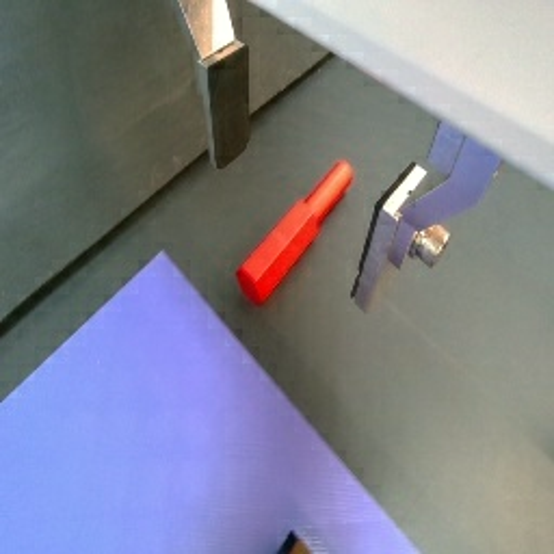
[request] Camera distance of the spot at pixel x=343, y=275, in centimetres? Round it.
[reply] 21cm
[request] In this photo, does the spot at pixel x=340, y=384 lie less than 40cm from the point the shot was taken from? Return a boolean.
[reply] true
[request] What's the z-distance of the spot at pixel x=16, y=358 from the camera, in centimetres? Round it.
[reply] 19cm
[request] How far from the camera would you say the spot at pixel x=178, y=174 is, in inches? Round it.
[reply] 10in
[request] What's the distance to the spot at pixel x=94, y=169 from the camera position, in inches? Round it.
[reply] 8in
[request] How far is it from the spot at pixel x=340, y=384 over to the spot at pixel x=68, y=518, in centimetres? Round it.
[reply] 13cm
